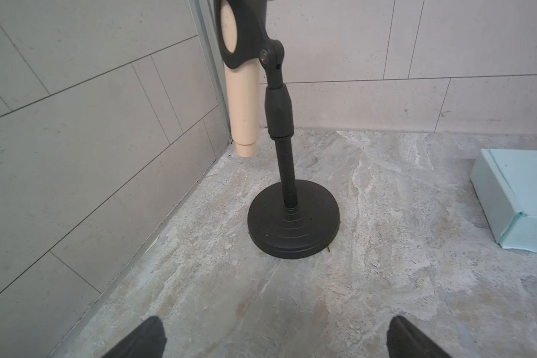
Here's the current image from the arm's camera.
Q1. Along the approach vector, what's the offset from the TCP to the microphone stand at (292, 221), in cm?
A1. 16.7 centimetres

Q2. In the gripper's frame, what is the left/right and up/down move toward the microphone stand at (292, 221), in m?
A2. right: 0.022 metres, then down: 0.060 metres

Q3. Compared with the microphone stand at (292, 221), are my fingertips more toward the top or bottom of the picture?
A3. bottom

